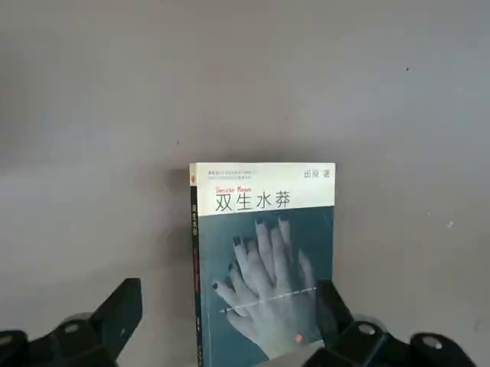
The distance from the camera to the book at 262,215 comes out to 308 millimeters.
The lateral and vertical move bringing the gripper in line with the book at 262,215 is 23 millimeters right and 2 millimeters up.
